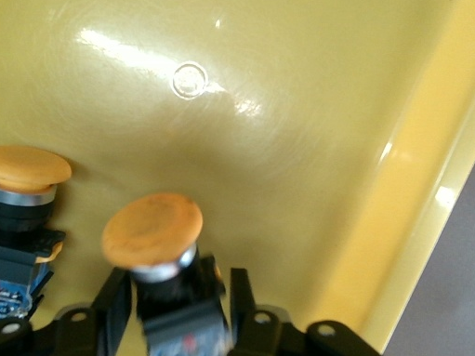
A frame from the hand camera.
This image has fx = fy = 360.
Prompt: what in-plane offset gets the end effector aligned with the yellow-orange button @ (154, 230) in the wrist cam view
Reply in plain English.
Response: The offset is 0.9 centimetres left and 3.5 centimetres up.

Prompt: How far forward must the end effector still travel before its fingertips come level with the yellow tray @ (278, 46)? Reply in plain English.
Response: 2.4 centimetres forward.

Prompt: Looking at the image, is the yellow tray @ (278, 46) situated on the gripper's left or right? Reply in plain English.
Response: Right, as far as I can tell.

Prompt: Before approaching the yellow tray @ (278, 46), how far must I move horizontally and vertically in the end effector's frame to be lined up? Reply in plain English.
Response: In gripper coordinates, pointing the fingers straight at the yellow tray @ (278, 46) calls for a shift of 4.6 centimetres right and 11.3 centimetres up.

